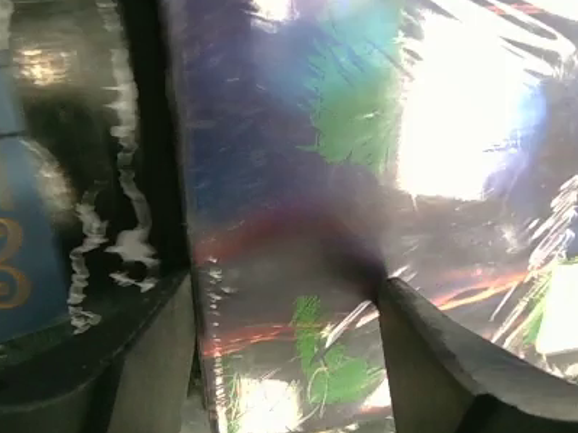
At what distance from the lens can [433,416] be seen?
0.318ft

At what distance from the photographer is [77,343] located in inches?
3.69

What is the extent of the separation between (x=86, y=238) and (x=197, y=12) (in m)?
0.06

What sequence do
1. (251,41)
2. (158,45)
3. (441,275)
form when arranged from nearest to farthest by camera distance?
(251,41), (158,45), (441,275)

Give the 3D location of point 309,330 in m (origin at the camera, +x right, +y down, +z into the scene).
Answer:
(0.005, 0.030, 0.150)

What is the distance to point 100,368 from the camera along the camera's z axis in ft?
0.27

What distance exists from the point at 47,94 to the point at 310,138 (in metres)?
0.06

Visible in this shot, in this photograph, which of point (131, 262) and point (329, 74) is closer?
point (329, 74)

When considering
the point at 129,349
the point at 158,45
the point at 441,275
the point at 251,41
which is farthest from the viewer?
the point at 441,275

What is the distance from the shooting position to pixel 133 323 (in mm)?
104

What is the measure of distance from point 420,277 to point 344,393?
4.1cm

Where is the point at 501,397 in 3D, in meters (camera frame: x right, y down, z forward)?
(0.027, 0.023, 0.070)

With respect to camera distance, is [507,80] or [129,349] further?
[507,80]

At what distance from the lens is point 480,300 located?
0.16m

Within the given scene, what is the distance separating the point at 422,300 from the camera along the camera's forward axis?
0.12 meters

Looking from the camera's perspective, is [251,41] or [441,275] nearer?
[251,41]

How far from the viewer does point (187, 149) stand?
122 mm

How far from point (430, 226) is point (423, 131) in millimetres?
27

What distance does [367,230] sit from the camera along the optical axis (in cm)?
14.2

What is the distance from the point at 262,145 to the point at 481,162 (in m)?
0.06

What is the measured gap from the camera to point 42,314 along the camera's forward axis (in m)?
0.11

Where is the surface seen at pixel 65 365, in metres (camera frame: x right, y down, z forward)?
(-0.033, 0.022, 0.084)

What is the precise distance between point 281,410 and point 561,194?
0.10m
